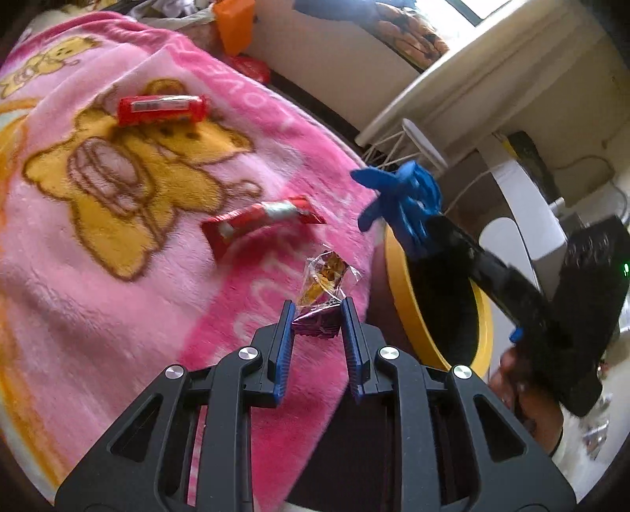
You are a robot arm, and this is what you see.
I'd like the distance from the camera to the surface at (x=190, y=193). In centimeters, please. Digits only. 16.8
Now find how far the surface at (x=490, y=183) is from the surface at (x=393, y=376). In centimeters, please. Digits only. 159.4
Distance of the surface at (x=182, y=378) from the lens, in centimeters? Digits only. 6.3
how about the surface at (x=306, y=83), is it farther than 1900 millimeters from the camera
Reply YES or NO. NO
